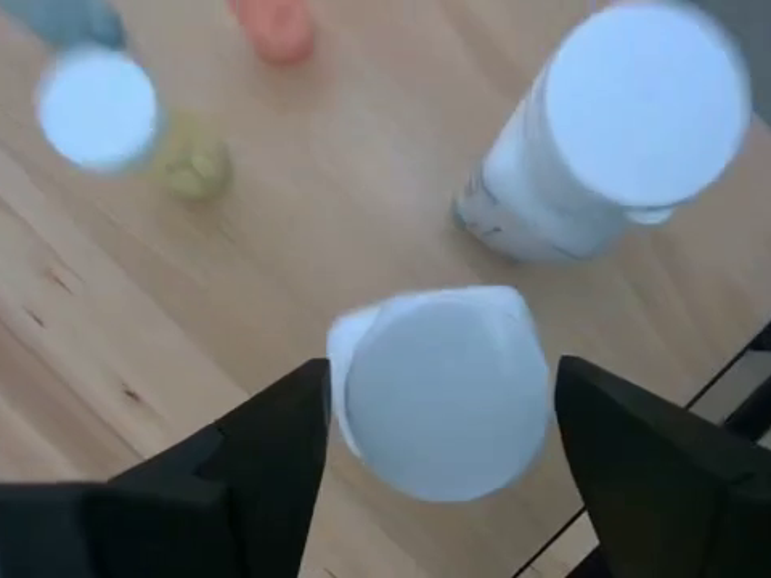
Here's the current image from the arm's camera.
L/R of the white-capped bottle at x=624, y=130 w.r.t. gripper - Right
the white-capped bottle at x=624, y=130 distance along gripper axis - 0.005 meters
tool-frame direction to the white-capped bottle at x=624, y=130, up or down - Up
